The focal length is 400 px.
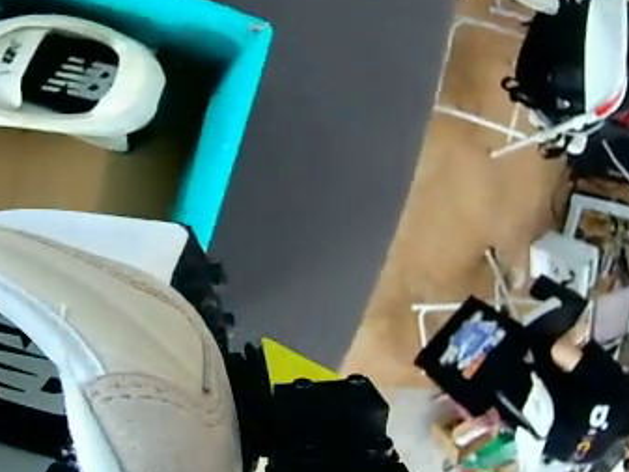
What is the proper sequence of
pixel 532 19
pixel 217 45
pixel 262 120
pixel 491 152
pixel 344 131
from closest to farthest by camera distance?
pixel 217 45 → pixel 262 120 → pixel 344 131 → pixel 532 19 → pixel 491 152

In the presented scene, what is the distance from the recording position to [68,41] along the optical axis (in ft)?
0.73

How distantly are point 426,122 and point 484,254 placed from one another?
137.0 cm

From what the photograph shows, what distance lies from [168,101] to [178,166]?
0.06 m

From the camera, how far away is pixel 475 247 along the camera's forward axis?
1585 millimetres

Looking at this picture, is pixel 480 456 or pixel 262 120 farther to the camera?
pixel 480 456

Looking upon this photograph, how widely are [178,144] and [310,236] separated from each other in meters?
0.16

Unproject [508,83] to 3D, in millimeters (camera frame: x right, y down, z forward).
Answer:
(571, -400, 963)

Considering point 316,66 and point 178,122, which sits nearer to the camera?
point 178,122

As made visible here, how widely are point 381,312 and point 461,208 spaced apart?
50.9 centimetres

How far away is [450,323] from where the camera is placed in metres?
1.32

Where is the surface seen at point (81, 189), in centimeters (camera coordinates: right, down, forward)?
(-19.6, -3.7, 29.1)

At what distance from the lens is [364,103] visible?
1.255 ft

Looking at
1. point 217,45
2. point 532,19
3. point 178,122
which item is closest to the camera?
point 217,45

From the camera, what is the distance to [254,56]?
0.20 m

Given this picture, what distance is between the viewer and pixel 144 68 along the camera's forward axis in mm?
195

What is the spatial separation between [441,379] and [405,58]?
1093mm

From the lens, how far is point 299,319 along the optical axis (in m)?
0.42

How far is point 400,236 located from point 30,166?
1.27 metres

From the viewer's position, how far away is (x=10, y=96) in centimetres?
17.4

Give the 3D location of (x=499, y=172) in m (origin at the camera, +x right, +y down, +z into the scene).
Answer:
(0.801, -0.242, 1.546)

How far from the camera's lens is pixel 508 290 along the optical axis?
1.45 meters

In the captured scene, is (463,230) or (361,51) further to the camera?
(463,230)
